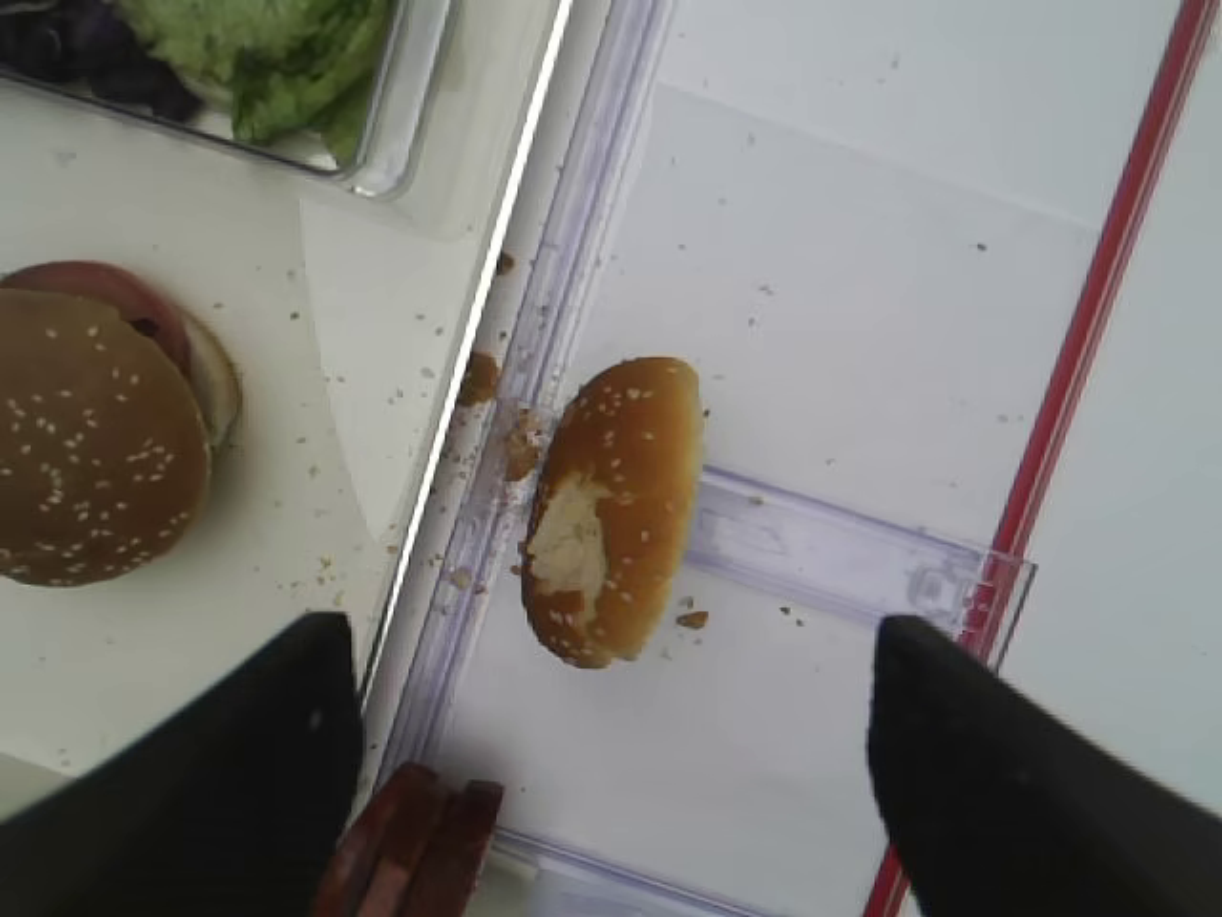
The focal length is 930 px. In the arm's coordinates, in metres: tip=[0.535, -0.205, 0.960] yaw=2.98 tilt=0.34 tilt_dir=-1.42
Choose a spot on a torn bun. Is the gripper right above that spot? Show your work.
Torn bun: pixel (606, 509)
Spot straight below the gripper: (659, 539)
Gap right in the image: about -0.013 m
Gap up in the image: about 0.007 m
Image right, in the arm's axes = (cos(yaw), sin(yaw)) = (cos(2.98), sin(2.98)) = (-0.987, 0.161)
Image up, in the arm's axes = (-sin(yaw), cos(yaw)) = (-0.161, -0.987)
Move = gap right * image right + gap up * image up = -0.013 * (-0.987, 0.161) + 0.007 * (-0.161, -0.987) = (0.012, -0.009) m
New position = tip + move = (0.535, -0.205) + (0.012, -0.009) = (0.547, -0.214) m
Distance to move = sqrt(0.012^2 + (-0.009)^2) = 0.015 m
Lined up (within 0.02 m)? 0.015 < 0.02, so yes
